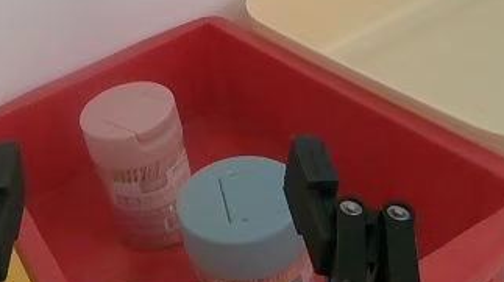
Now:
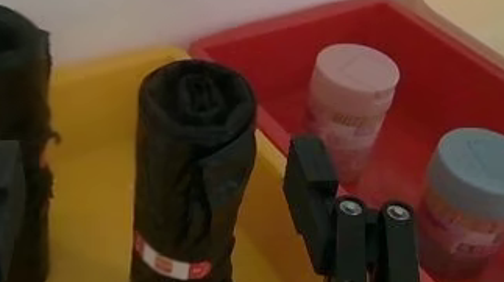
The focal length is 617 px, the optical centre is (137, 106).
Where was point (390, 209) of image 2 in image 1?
on the gripper
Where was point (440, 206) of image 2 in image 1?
[200, 270]
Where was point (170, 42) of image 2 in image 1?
out of view
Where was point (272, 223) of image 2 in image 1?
out of view
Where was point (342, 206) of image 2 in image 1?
on the gripper
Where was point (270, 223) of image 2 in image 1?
out of view
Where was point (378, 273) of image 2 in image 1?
on the gripper
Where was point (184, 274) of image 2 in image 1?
out of view
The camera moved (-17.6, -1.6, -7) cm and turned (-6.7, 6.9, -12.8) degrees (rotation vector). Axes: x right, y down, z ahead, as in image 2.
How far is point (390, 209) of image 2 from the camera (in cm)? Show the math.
In image 1: it moves with the camera, so can't triangulate
Depth by eye: about 14.7 cm
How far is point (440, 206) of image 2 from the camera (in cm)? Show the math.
In image 1: (200, 270)
Lens distortion: small
With the camera's turn undone = (200, 270) rotated by (6.7, -6.9, 12.8) degrees = (96, 196)
Disparity in x = 96 - 440 = -344 px
Pixels from centre = 96 - 137 = -41 px
Depth = (focal length * move right - pixels from centre * move ahead) / disparity = (617 * (-17.6) - (-41) * (-7)) / (-344) = (-10859.2 - 287) / (-344) = -11146.2 / (-344) = 32.4 cm
